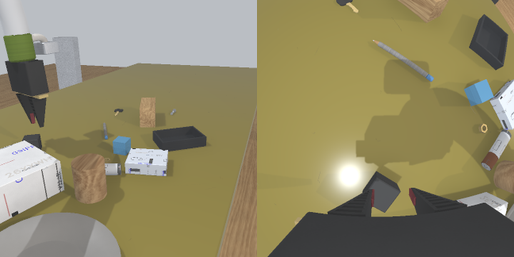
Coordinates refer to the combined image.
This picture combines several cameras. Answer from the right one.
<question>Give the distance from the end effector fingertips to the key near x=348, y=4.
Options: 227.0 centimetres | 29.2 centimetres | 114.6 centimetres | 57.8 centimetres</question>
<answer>29.2 centimetres</answer>
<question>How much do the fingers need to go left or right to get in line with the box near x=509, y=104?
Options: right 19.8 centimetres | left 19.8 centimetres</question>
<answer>right 19.8 centimetres</answer>
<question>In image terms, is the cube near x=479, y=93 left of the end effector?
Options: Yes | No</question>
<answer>No</answer>
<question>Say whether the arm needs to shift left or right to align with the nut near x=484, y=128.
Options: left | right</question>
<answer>right</answer>
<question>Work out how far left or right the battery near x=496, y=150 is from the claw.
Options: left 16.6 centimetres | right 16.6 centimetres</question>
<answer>right 16.6 centimetres</answer>
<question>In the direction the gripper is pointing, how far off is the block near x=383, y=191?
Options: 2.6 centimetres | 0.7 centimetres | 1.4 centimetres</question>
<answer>2.6 centimetres</answer>
